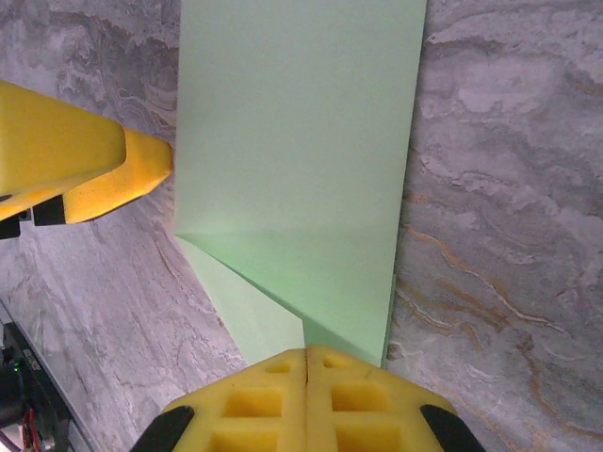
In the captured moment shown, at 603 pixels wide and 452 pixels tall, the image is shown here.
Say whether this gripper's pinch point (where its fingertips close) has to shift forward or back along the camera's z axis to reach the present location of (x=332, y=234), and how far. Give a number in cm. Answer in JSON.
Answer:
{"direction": "forward", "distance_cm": 4.3}

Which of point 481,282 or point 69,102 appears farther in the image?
point 69,102

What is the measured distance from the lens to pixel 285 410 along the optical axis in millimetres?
63

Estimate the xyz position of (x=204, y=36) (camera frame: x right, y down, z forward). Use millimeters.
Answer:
(-49, -94, 181)

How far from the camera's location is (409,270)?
4.69 inches

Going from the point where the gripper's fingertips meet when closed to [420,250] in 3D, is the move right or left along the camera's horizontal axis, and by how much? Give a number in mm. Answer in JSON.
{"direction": "right", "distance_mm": 36}

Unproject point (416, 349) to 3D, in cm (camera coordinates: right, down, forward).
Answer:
(3.7, 4.0, 11.9)

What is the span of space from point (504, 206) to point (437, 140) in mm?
27

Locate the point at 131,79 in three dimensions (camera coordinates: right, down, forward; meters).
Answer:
(-0.109, -0.093, 0.232)

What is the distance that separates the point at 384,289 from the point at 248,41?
12.1cm

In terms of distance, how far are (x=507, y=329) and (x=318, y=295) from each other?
2.53 inches

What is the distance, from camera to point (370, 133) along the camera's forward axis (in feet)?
0.410

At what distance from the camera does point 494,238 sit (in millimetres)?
102

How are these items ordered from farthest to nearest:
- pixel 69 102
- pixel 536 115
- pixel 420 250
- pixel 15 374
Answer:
pixel 15 374 → pixel 69 102 → pixel 420 250 → pixel 536 115

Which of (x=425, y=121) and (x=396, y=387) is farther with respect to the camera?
(x=425, y=121)

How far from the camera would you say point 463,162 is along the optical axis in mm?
107

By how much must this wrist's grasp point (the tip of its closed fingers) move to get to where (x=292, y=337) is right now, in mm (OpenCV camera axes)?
(-5, 10, 57)

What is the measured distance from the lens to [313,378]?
74 mm

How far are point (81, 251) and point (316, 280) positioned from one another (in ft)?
0.804

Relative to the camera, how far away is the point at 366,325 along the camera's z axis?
0.421 ft

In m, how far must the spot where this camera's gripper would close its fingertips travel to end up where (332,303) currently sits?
0.045

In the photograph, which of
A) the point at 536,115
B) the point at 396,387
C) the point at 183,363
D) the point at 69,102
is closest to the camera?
the point at 396,387

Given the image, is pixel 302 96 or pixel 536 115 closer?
pixel 536 115

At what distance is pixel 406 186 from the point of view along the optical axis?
0.387 ft

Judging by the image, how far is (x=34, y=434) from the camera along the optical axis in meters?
0.380

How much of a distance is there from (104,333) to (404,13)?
28.8 cm

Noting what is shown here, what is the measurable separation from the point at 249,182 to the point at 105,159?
0.060m
